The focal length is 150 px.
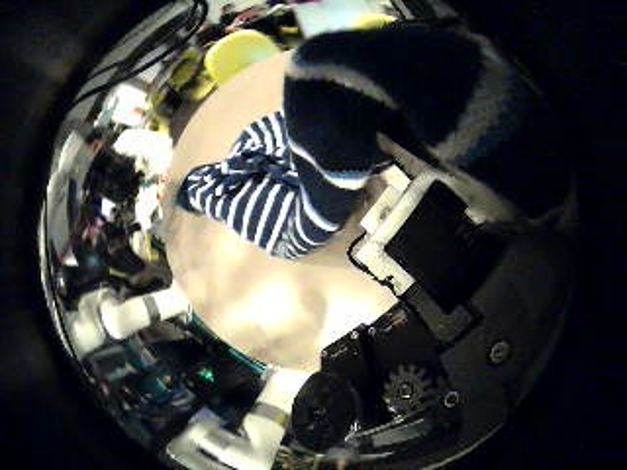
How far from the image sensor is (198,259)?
0.314m

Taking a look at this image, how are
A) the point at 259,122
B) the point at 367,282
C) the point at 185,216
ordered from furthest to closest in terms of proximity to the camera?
the point at 185,216
the point at 259,122
the point at 367,282

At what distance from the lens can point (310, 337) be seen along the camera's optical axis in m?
0.242

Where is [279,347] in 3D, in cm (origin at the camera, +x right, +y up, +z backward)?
(-6.1, -24.3, -25.6)

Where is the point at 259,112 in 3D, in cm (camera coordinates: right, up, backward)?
(-11.8, 28.7, -28.6)

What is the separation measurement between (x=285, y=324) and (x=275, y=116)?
1.382 feet

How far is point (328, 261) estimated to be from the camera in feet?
0.789

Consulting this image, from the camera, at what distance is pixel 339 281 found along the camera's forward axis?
9.23 inches

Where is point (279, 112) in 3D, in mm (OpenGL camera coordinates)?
(-62, 254, -260)

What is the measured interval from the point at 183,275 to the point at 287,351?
34.6 cm

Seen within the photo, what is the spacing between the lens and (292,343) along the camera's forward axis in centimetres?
24.9

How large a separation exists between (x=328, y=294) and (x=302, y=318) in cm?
6.8

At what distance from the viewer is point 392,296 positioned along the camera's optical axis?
21.3 centimetres

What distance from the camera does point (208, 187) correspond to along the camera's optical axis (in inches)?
8.94

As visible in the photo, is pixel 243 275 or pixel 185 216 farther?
pixel 185 216

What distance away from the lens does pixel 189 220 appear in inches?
12.89

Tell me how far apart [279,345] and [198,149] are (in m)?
0.547

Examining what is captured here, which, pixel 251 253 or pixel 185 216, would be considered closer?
pixel 251 253

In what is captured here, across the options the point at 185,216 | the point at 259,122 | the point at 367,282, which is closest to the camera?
the point at 367,282

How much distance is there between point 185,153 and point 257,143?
1.041 feet

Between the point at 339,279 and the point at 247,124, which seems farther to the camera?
the point at 247,124

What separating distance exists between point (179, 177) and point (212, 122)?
0.197m

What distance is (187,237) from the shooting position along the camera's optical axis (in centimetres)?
32.8
